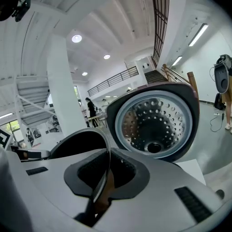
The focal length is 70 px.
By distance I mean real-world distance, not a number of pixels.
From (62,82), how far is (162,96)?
0.94 m

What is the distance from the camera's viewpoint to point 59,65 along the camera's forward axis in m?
0.57

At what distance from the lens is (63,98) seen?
619 millimetres

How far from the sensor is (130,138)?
230 millimetres

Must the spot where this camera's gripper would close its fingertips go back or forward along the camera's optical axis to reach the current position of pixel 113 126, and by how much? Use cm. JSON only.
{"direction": "forward", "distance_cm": 11.6}

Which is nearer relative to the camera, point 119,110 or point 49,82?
point 119,110

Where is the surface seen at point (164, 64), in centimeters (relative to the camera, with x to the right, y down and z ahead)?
(275.7, -282.4, 287.7)

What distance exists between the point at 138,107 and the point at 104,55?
6750mm

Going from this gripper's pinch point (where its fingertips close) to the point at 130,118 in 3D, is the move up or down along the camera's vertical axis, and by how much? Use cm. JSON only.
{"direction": "up", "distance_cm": 4.5}

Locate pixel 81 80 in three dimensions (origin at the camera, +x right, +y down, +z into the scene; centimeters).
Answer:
(-337.7, -355.9, 579.2)

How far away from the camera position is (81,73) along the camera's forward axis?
552.5cm

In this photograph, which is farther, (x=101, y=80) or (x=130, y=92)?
(x=101, y=80)

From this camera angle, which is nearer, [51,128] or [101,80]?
[51,128]

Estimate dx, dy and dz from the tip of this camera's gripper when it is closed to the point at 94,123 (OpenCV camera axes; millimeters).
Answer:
(-883, 266, 2665)

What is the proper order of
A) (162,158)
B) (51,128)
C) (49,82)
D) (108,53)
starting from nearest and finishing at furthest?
(162,158), (49,82), (51,128), (108,53)

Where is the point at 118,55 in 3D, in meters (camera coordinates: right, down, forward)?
(0.324, -5.095, 4.662)

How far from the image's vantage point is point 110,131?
0.757 feet

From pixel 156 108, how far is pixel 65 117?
787mm

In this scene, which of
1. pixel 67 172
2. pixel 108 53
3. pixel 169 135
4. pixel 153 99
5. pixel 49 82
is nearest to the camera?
pixel 67 172

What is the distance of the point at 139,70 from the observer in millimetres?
1872

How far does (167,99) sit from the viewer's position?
5.60 inches

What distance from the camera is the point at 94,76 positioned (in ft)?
19.55

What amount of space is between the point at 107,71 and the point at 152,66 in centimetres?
380.7

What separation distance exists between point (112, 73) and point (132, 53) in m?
2.44

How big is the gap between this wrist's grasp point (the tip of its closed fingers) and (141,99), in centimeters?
13.6

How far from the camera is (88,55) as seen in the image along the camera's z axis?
3924mm

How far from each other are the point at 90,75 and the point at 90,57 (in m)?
1.89
